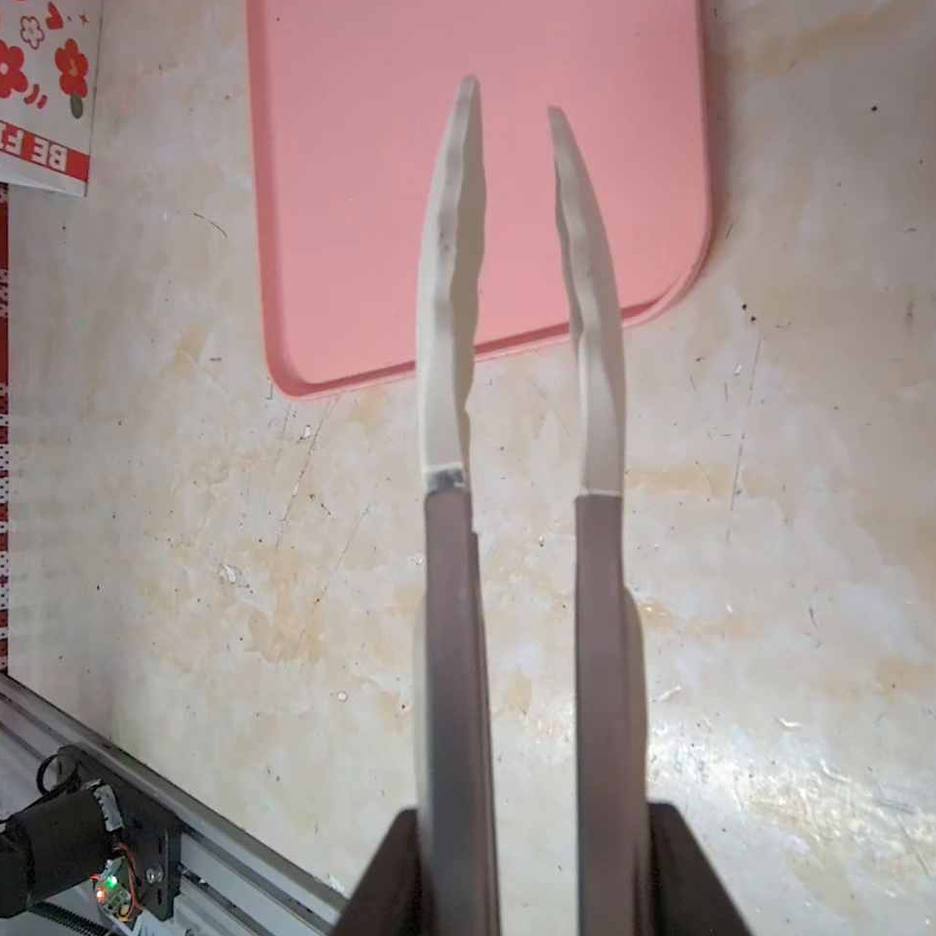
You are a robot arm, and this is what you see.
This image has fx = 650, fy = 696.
Query: Could you tell me how far to the left or right the flat pink tray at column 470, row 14 is from the fingers, in mm?
Result: Left 22 mm.
Query: From the tips of the fingers, how far forward along the approach axis is the flat pink tray, in mm?
Result: 295 mm.
Query: Gripper-frame vertical error to the flat pink tray, in mm?
Result: Up 132 mm.
